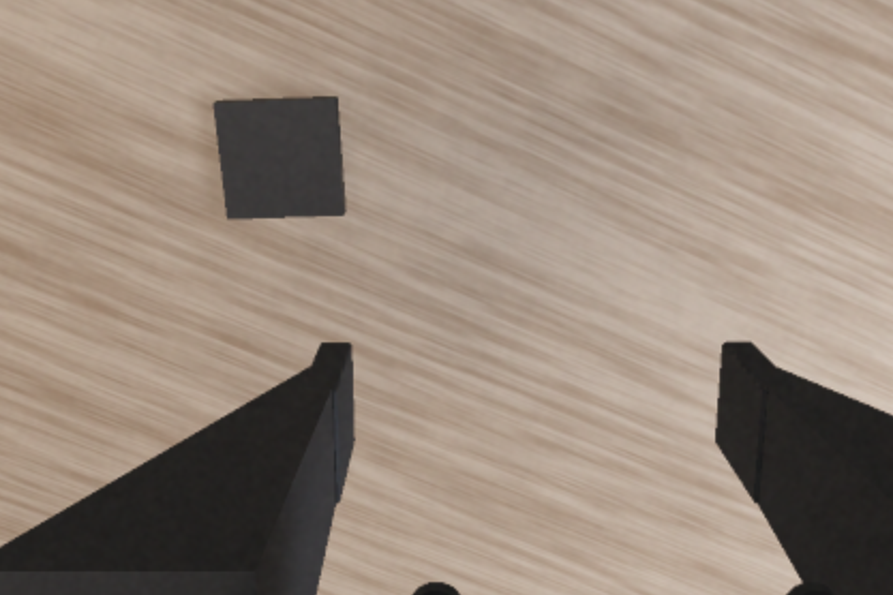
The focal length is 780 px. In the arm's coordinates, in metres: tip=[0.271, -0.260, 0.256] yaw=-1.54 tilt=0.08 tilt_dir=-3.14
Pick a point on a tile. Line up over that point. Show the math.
Tile: at (281, 157)
Spot straight below the gripper: (488, 152)
Error right in the picture ≈ -0.090 m
Error up in the picture ≈ 0.000 m
Picture right, in the arm's axes = (cos(yaw), sin(yaw)) = (cos(-1.54), sin(-1.54)) = (0.031, -1.000)
Picture up, in the arm's axes = (-sin(yaw), cos(yaw)) = (1.000, 0.031)
Move = error right × picture right + error up × picture up = -0.090 × (0.031, -1.000) + 0.000 × (1.000, 0.031) = (-0.003, 0.090) m
Target = tip + move = (0.271, -0.260) + (-0.003, 0.090) = (0.268, -0.170) m
Distance to move = √((-0.003)² + 0.090²) = 0.090 m
Lined up already (within 0.02 m)? 0.090 ≥ 0.02, so no
